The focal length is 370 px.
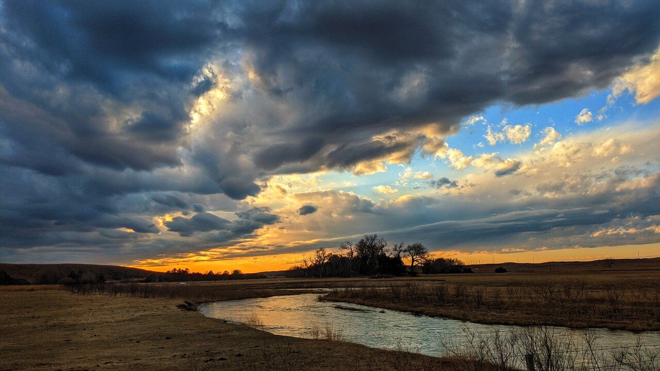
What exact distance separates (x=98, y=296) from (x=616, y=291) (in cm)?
8147

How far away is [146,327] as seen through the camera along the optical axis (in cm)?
2661

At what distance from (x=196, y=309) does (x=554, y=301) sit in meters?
40.7

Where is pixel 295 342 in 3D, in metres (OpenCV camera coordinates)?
(-1.90, 8.59, 20.08)

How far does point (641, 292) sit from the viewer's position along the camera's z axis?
37250mm

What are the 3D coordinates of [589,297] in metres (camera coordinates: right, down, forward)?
(24.46, 10.57, 34.59)

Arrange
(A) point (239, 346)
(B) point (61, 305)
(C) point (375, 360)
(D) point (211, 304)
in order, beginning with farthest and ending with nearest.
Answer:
(D) point (211, 304), (B) point (61, 305), (A) point (239, 346), (C) point (375, 360)

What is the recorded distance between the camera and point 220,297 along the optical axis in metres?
67.6

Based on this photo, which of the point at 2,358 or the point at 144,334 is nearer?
the point at 2,358

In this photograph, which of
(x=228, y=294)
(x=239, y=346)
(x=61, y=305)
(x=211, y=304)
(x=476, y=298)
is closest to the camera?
(x=239, y=346)

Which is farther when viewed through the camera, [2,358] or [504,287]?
[504,287]

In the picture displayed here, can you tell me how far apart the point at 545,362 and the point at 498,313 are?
19.6 meters

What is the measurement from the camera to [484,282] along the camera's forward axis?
6656 cm

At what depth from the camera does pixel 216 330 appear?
82.3 feet

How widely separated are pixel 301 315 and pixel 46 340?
22123mm

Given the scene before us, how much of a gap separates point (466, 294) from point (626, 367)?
2638 cm

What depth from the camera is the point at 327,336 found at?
22.0 meters

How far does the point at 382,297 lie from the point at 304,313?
13394 mm

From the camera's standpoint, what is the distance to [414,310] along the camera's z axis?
1463 inches

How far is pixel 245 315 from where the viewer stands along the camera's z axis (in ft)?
132

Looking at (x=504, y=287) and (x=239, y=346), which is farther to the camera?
(x=504, y=287)

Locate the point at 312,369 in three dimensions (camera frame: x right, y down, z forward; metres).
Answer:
(-0.66, 6.86, 13.71)

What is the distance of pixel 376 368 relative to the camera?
540 inches
